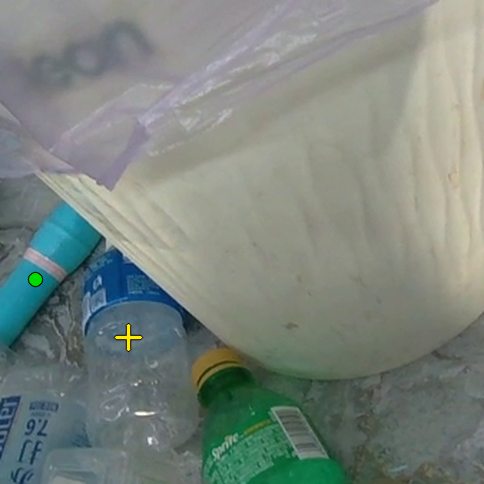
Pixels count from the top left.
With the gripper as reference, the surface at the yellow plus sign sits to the left.
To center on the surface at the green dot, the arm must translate left.
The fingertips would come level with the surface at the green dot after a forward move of 0.32 meters.
